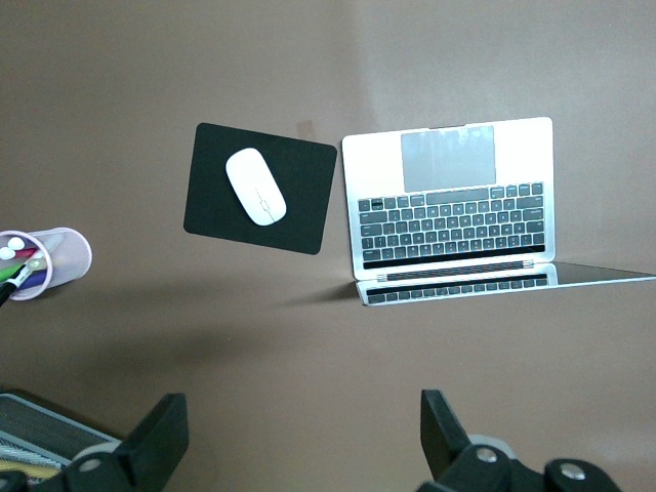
Q: Seen from the camera, in which direction would pushing the white mouse sideways never bring it nearer to the laptop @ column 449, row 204: right or left?
A: left
Q: If someone said the white mouse is to the right of the laptop in this photo, would they be right?
A: no
